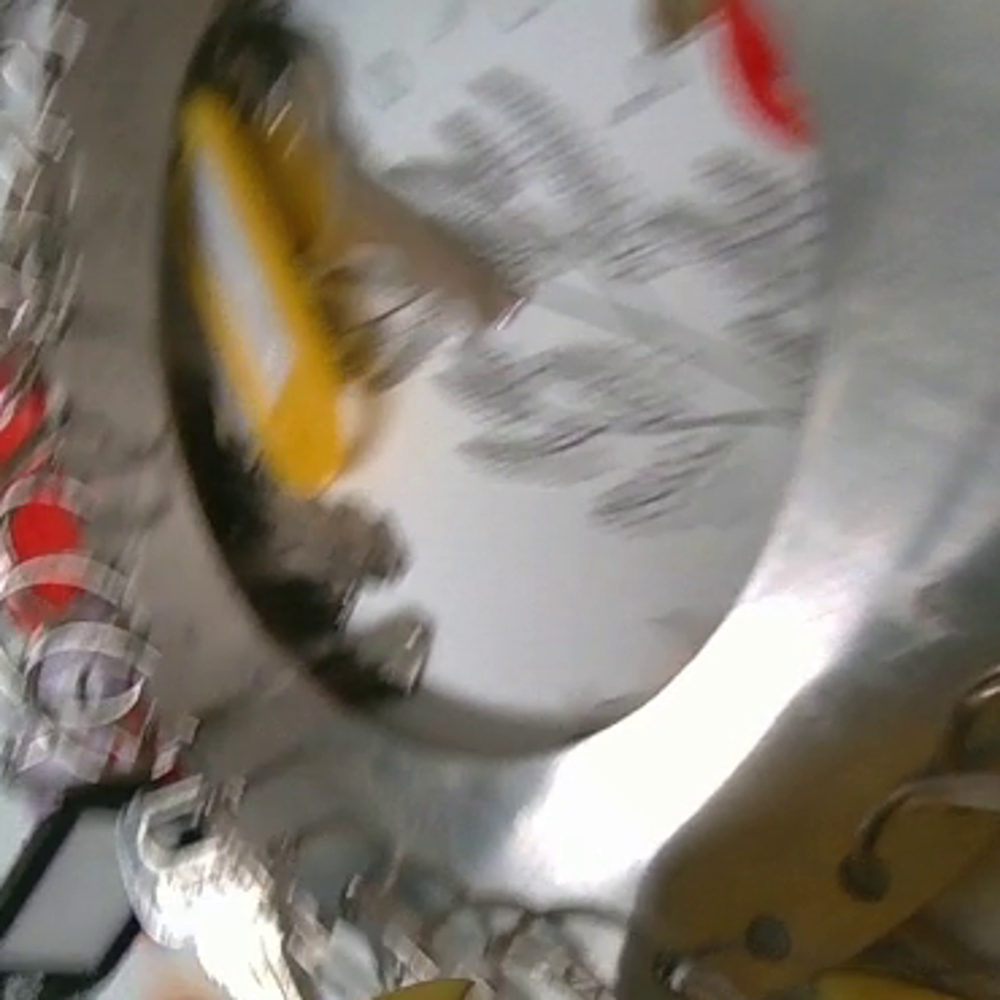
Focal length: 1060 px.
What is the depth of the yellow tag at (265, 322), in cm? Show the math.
Physical span ≈ 4.7 cm
Edge pixels: (197, 92), (315, 492)
Apparent span = √((315 - 197)² + (492 - 92)²) = 417 px
Distance = focal length × physical span / apparent span = 1060 × 4.7 / 417 = 11.9 cm
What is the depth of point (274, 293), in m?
0.12
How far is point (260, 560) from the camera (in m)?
0.13
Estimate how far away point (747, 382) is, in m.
0.09
